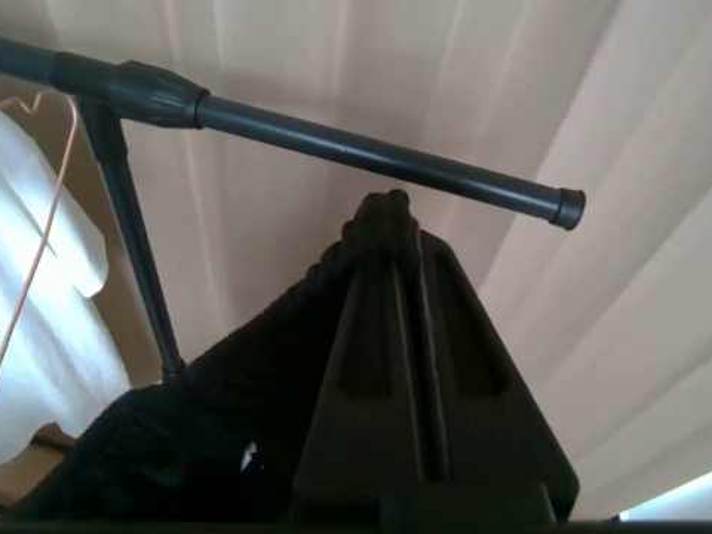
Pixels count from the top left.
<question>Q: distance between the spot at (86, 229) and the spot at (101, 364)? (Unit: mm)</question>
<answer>315 mm</answer>
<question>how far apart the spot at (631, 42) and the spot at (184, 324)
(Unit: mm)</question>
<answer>Around 910 mm.</answer>
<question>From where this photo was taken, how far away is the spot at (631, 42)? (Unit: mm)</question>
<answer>The camera is 438 mm from the spot at (631, 42).</answer>
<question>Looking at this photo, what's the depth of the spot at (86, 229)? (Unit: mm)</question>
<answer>Somewhere near 711 mm.</answer>
